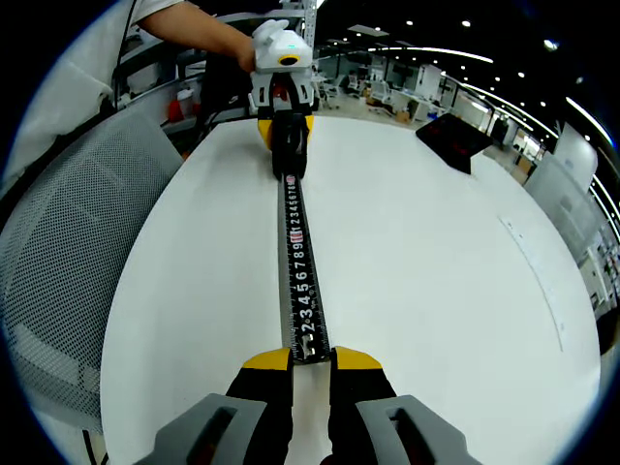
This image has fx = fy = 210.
How wide do my fingers need to spread to hold the tape measure? (in cm) Use a full sentence. The breadth of the tape measure is about 3.0 cm.
